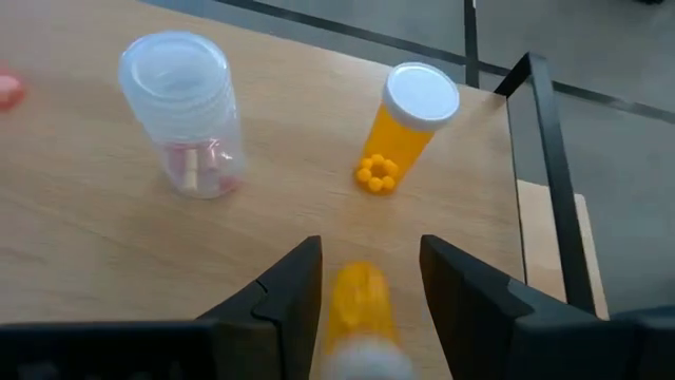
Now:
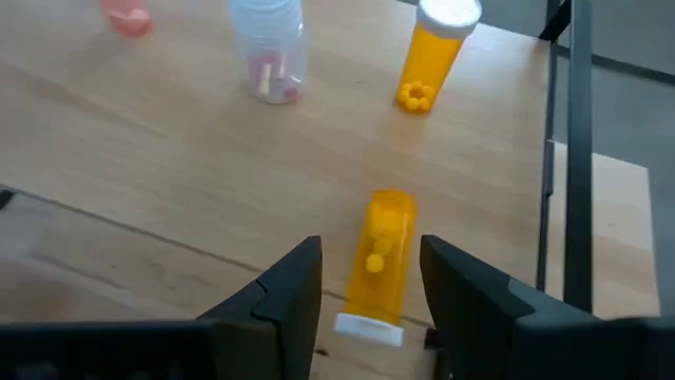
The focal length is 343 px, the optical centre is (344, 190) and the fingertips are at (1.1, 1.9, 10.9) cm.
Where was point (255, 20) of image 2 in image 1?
[173, 119]
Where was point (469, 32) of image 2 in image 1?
[443, 124]
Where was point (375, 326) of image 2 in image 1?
out of view
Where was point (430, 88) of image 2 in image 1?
[394, 165]
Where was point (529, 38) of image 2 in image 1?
[484, 93]
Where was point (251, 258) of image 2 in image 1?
out of view
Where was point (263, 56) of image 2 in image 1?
[186, 147]
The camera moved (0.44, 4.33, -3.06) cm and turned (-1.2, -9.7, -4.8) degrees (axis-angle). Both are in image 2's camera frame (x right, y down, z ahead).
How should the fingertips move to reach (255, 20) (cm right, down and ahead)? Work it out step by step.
Match in image 1: (173, 119)
Lens distortion: small
With the camera's turn undone = (173, 119) rotated by (1.2, 9.7, 4.8) degrees = (246, 105)
Parallax in y = 105 - 20 = 85 px
Pixels from centre = 105 - 190 = -85 px
Depth = (focal length * move down - pixels from centre * move ahead) / parallax = (343 * 4.33 - (-85) * (-3.06)) / 85 = (1485.19 - 260.1) / 85 = 1225.09 / 85 = 14.4 cm
Right of the camera = (x - centre x) * depth / focal length = (255 - 344) * 14.4 / 343 = -3.7 cm
Down from the camera = (y - centre y) * depth / focal length = (20 - 190) * 14.4 / 343 = -7.1 cm
From the fingertips = (right, down, depth) - fingertips = (-3.7, -7.1, 14.4) - (1.1, 1.9, 10.9) = (-4.8, -9.0, 3.5) cm
Between the fingers? no
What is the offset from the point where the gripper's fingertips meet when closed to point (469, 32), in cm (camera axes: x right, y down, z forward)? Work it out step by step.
Match in image 1: (443, 124)
Lens distortion: small
With the camera's turn undone = (443, 124) rotated by (1.2, 9.7, 4.8) degrees = (516, 123)
Parallax in y = 123 - 32 = 91 px
Pixels from centre = 123 - 190 = -67 px
Depth = (focal length * move down - pixels from centre * move ahead) / parallax = (343 * 4.33 - (-67) * (-3.06)) / 91 = (1485.19 - 205.02) / 91 = 1280.17 / 91 = 14.1 cm
Right of the camera = (x - centre x) * depth / focal length = (469 - 344) * 14.1 / 343 = 5.1 cm
Down from the camera = (y - centre y) * depth / focal length = (32 - 190) * 14.1 / 343 = -6.5 cm
From the fingertips = (right, down, depth) - fingertips = (5.1, -6.5, 14.1) - (1.1, 1.9, 10.9) = (4.0, -8.4, 3.2) cm
Between the fingers? no
